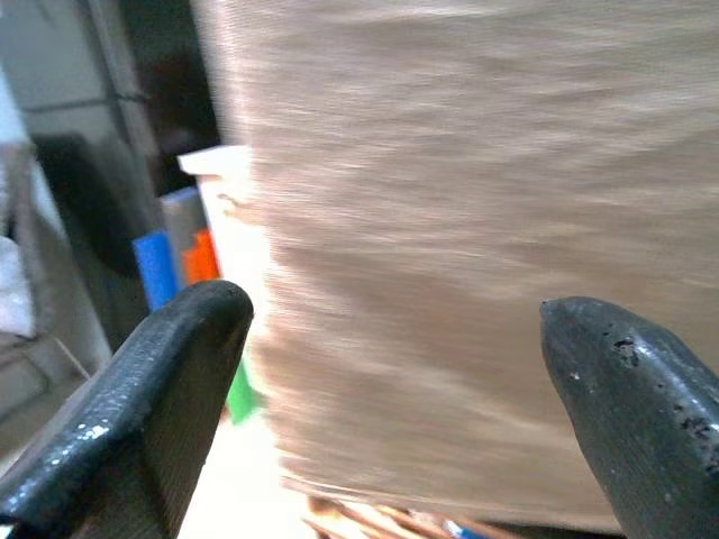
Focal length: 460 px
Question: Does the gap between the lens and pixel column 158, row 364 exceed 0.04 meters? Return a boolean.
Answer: True

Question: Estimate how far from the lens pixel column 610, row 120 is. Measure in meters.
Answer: Its depth is about 0.181 meters.

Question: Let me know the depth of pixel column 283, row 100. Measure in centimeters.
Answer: The camera is 22.1 centimeters from pixel column 283, row 100.

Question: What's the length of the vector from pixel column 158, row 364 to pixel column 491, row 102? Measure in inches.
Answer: 6.7 inches

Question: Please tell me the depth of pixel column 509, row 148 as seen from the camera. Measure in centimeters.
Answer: I'd estimate 19.4 centimeters.

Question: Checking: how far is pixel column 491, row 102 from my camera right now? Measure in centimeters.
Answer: Close to 19.0 centimeters.

